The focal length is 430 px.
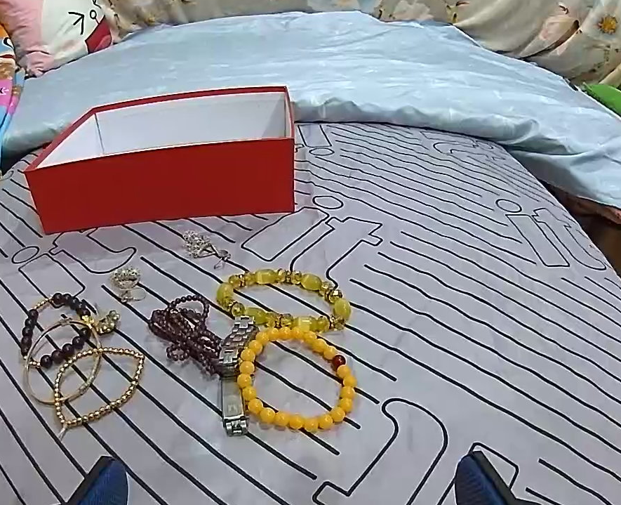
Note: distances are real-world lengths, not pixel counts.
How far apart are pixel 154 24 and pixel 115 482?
4.500 ft

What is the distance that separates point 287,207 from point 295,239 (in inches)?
1.61

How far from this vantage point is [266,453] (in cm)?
19.2

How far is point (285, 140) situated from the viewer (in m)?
0.327

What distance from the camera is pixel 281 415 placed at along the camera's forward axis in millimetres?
202

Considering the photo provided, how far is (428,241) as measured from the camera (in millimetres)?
338

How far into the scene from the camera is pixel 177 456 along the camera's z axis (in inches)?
7.36

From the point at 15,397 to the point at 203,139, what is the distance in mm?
369

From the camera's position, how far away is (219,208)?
356mm

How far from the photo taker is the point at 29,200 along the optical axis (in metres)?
0.403

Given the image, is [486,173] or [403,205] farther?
[486,173]

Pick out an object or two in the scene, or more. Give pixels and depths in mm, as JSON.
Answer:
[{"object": "box", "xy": [168, 180], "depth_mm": 336}]

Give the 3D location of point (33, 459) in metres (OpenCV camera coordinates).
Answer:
(-0.146, 0.101, 0.174)

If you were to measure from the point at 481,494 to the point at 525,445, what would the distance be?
0.135 meters

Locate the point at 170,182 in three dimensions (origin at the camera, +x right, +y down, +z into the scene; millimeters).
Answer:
(-111, -60, 336)

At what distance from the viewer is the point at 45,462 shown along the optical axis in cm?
17.5

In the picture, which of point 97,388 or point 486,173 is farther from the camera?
point 486,173
